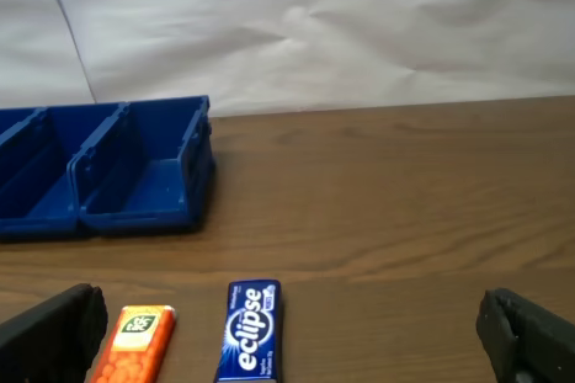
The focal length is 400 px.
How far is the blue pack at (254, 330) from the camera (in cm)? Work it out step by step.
Physical span ≈ 3.6 cm
Opposite edges: (224, 330), (279, 331)
Span in pixels = sqrt((279 - 224)^2 + (331 - 330)^2) = 55 px
Distance = focal length * physical span / span in pixels = 400 * 3.6 / 55 = 26.2 cm
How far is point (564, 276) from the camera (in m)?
0.312
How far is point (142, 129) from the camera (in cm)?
47.4
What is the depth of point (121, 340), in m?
0.264
